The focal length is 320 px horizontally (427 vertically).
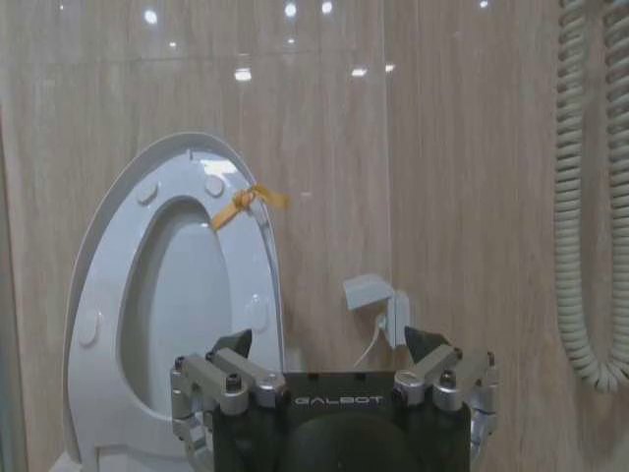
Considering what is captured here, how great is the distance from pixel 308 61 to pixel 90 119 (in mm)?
608

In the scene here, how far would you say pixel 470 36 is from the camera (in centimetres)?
48.2

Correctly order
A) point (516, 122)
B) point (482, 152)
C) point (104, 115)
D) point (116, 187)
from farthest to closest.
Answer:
point (104, 115)
point (116, 187)
point (482, 152)
point (516, 122)

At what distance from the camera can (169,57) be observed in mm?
873

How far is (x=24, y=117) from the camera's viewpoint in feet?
2.857

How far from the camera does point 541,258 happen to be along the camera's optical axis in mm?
351

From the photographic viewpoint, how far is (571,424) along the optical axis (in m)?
0.315

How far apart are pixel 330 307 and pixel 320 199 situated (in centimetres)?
23.2

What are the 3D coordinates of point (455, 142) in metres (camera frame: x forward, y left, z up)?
(0.531, -0.227, 0.123)

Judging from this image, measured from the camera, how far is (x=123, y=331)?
1.836 feet

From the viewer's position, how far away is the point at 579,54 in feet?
0.877

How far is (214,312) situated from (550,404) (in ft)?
1.710

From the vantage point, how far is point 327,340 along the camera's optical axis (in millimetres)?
918

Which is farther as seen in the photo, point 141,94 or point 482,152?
point 141,94

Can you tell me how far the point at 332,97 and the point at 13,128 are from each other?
0.878m

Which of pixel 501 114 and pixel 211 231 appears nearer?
pixel 501 114

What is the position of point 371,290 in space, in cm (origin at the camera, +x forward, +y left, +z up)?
(78.0, -12.7, -9.1)

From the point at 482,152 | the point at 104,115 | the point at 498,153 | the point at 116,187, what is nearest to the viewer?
the point at 498,153

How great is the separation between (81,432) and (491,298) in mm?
693

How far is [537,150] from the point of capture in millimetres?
354

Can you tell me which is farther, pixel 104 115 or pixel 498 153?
pixel 104 115

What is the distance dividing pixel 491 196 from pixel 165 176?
0.562 metres

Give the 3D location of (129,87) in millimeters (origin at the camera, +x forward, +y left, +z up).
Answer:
(871, 519, 315)
